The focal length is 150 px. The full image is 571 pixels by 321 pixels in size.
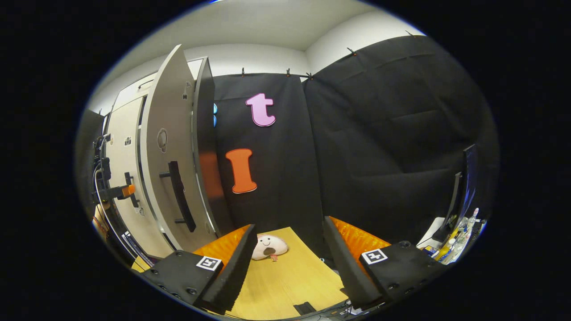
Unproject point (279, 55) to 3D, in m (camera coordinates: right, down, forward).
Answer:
(-0.086, -1.517, 1.281)

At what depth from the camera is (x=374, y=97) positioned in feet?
2.298

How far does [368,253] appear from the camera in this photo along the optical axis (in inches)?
2.54

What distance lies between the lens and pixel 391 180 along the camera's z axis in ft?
2.349

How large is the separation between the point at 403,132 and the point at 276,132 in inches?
32.32

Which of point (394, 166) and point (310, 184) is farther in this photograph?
point (310, 184)

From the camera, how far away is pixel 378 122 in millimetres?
732

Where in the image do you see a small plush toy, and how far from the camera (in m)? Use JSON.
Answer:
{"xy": [267, 246], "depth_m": 0.653}

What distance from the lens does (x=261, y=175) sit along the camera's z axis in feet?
2.901

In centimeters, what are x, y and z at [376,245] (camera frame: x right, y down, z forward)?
(7.0, 7.1, 7.6)

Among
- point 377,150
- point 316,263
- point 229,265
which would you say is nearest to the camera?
point 229,265

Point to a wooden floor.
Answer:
[290, 277]

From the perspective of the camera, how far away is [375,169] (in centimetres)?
80.7

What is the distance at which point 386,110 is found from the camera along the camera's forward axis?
0.661m

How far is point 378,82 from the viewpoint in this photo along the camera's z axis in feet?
2.056

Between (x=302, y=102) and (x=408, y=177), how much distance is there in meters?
0.960

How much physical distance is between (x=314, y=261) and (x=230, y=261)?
0.754 m

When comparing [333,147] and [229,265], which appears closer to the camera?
[229,265]

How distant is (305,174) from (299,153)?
7.26 inches
